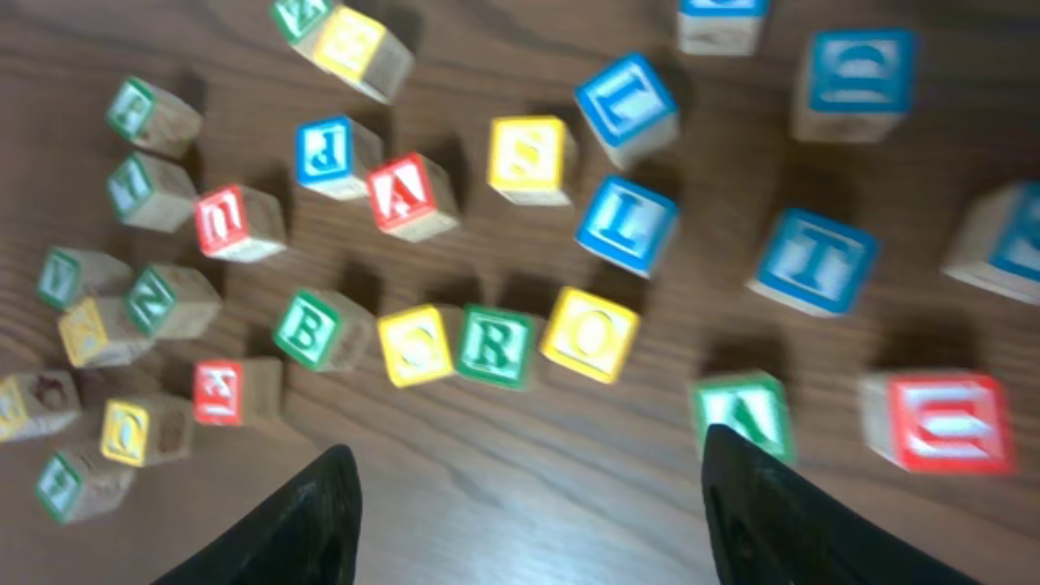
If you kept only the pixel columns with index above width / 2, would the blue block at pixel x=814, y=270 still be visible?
yes
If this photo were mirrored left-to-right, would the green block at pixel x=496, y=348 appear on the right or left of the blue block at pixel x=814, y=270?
right
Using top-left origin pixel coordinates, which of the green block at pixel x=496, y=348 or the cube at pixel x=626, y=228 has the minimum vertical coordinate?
the cube
